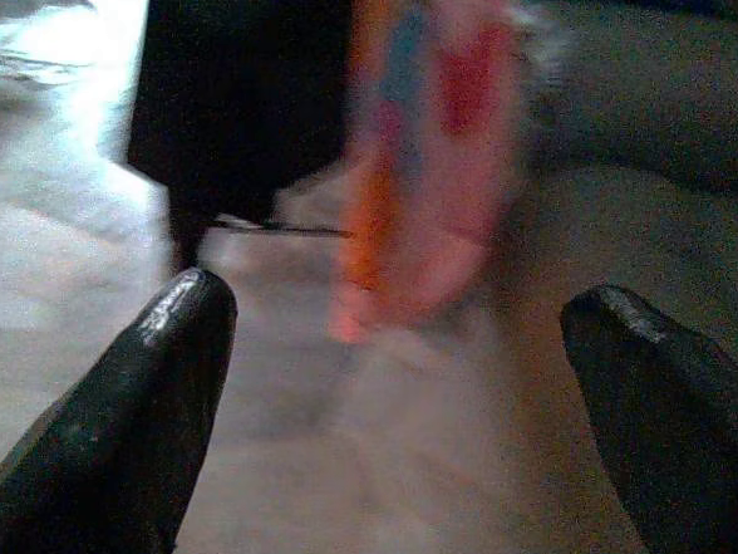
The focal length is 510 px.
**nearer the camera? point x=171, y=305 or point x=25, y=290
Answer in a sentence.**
It's point x=171, y=305.

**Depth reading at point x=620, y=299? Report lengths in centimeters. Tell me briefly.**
Depth: 9.0 centimeters.

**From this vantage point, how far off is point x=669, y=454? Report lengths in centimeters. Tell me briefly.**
Estimated at 7.1 centimeters.

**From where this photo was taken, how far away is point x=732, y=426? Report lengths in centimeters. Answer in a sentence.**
It's 6.2 centimeters away.

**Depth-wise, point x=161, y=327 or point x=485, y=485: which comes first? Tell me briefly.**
Point x=161, y=327, by the look of it.

